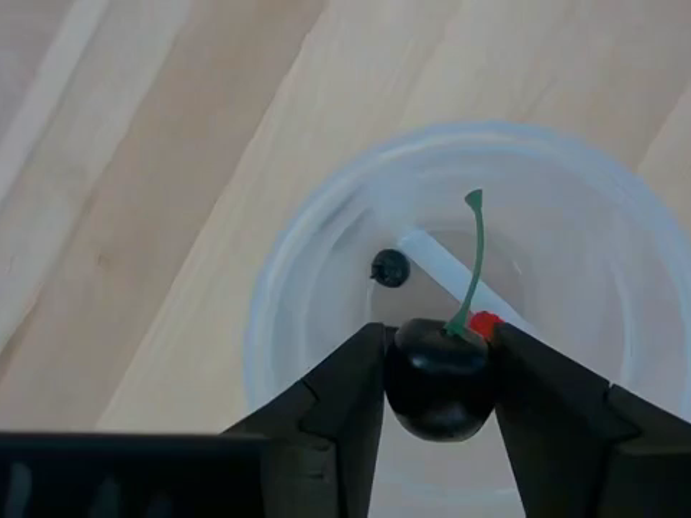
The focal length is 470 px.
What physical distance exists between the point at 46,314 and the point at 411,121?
0.184 metres

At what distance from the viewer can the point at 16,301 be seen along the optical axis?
0.221 meters

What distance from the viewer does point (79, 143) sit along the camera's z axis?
21.7 centimetres

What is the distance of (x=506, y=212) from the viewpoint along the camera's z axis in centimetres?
18.9

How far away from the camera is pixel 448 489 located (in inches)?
7.87

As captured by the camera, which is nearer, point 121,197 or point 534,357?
point 534,357

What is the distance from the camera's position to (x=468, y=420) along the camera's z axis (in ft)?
0.295

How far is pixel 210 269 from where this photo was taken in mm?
211

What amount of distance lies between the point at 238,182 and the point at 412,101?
84 millimetres

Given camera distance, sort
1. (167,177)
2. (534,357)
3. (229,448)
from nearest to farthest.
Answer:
(229,448) → (534,357) → (167,177)

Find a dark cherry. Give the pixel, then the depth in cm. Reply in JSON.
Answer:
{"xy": [439, 387], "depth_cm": 8.9}

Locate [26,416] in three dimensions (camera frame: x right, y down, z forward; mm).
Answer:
(-144, 72, 221)

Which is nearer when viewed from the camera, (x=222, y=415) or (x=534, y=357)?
(x=534, y=357)

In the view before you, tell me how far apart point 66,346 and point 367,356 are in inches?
7.37

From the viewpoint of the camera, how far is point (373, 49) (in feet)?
0.662

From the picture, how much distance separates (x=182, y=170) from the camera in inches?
8.35

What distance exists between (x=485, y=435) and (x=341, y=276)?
93 millimetres

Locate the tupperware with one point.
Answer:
(478,288)

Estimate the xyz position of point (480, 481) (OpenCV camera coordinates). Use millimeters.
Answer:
(59, 98, 198)
